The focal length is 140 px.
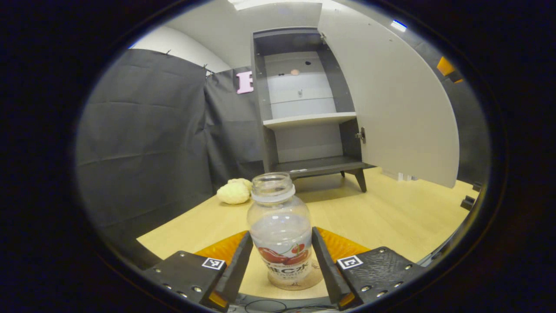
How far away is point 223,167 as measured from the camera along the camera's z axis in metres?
1.158

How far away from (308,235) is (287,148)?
2.020 feet

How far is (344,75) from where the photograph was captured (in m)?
0.418

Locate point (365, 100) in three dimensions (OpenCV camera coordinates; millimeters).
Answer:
(279, -207, 339)

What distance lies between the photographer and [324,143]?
2.265ft

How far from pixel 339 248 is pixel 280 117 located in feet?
2.406

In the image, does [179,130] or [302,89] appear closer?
[302,89]

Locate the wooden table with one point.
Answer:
(391, 217)

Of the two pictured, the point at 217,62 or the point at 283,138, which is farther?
the point at 217,62

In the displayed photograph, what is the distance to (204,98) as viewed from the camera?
1.255 meters

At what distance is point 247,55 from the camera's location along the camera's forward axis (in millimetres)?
2389

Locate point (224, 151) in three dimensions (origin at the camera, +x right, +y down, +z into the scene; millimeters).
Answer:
(-457, -67, 1151)

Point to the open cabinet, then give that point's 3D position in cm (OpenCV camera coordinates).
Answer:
(304,104), at (15.2, -33.9, 71.8)

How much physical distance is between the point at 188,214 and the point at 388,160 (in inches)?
29.42

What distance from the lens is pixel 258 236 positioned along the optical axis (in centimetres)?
11.0

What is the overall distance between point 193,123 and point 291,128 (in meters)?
0.963

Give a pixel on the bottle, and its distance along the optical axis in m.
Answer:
(281, 234), 0.105 m

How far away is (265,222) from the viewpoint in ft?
0.367

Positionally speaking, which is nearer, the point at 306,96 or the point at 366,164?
the point at 366,164

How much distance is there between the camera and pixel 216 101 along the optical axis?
1218 mm
